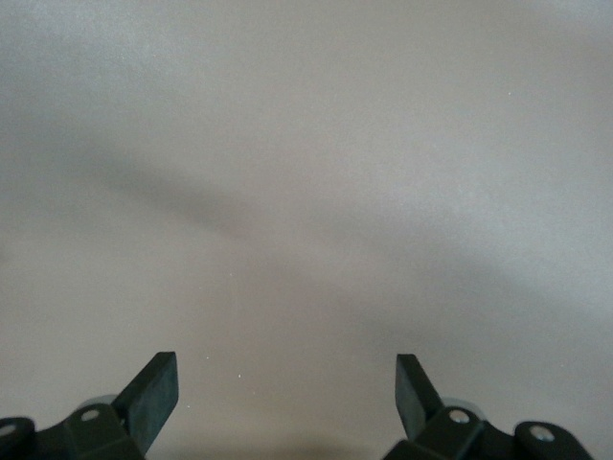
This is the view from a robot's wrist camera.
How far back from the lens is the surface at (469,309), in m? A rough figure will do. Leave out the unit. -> 0.36
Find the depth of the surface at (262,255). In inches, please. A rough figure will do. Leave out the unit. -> 13
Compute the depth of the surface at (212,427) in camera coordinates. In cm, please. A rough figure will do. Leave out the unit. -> 37
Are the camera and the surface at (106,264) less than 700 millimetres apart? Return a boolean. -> True
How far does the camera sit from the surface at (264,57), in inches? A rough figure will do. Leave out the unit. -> 11
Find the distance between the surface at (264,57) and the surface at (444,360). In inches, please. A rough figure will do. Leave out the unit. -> 13
